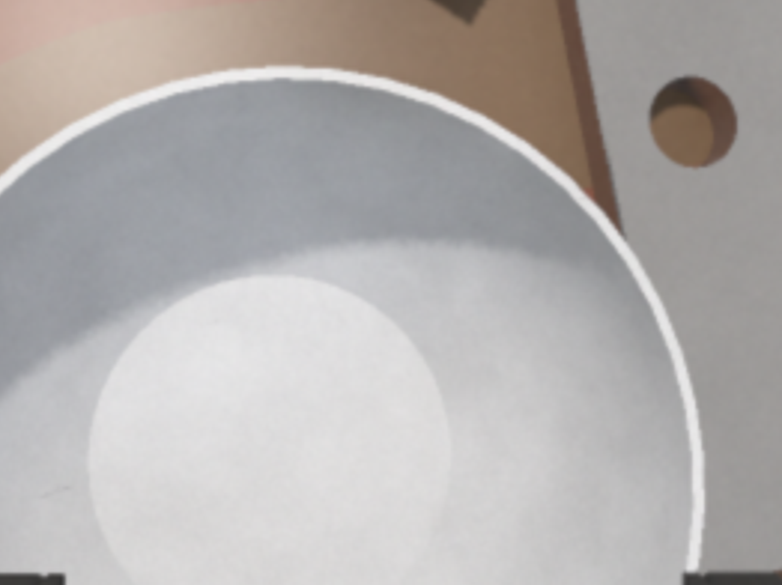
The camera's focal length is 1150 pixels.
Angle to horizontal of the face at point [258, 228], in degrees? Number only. 52
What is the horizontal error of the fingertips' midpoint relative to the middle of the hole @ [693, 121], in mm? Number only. 128
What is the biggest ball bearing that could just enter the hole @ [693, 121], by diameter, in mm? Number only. 21
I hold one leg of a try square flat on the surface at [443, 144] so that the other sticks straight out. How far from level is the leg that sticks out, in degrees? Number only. 7
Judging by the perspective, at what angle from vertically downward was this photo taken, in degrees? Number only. 10
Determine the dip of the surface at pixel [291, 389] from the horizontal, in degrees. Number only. 0
